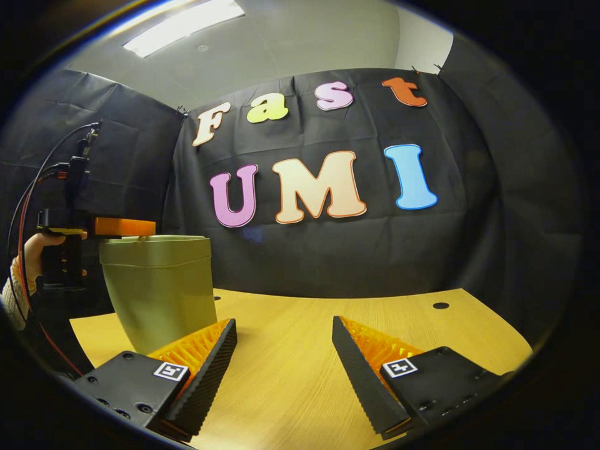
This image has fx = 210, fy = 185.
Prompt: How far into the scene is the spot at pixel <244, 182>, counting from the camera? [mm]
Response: That's 935 mm.

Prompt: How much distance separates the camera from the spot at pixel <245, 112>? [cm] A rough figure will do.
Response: The depth is 100 cm.

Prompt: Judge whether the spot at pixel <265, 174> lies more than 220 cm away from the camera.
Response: No

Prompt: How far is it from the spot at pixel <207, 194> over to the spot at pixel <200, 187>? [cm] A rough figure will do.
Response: Around 9 cm.

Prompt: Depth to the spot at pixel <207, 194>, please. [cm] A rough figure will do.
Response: Looks like 103 cm.

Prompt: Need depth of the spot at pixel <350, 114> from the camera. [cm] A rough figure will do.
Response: It's roughly 77 cm from the lens.

